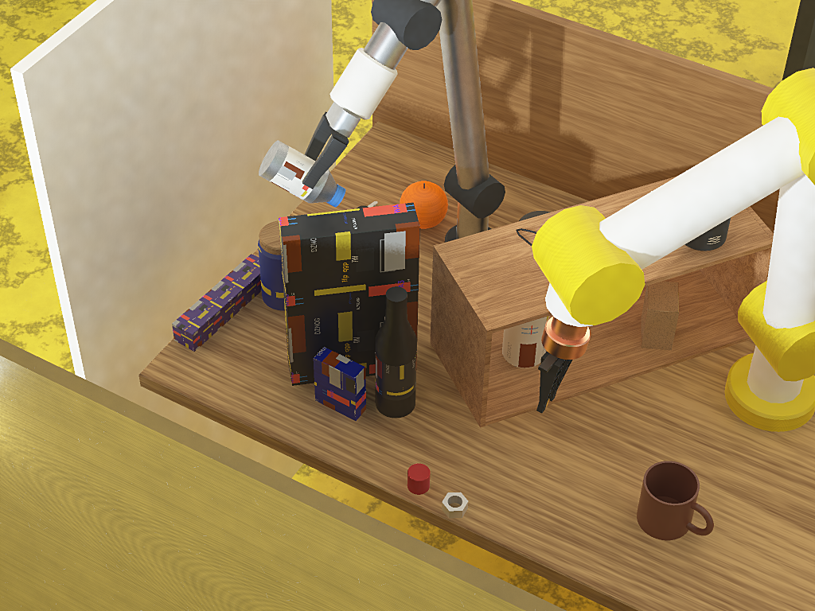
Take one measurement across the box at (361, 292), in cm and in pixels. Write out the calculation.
Real size ~ 19.3 cm
Edge pixels: (284, 298), (418, 289)
Size in the image = sqrt((418 - 284)**2 + (298 - 289)**2) = 134 px
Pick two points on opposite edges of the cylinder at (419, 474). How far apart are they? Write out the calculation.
Real size ~ 4.4 cm
Edge pixels: (419, 463), (419, 494)
Size in the image = 494 - 463 = 31 px
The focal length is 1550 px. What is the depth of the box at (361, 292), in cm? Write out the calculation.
Depth = focal length * real size / size in the image = 1550 * 19.3 / 134 = 223.2 cm
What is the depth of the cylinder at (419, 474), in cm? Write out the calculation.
Depth = focal length * real size / size in the image = 1550 * 4.4 / 31 = 220.0 cm
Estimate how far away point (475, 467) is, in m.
2.23
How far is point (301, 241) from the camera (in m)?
2.12
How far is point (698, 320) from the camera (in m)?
2.43
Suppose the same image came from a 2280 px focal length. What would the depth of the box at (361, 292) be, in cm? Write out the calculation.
Depth = focal length * real size / size in the image = 2280 * 19.3 / 134 = 328.4 cm
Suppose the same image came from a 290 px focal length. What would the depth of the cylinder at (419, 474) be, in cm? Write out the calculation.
Depth = focal length * real size / size in the image = 290 * 4.4 / 31 = 41.2 cm
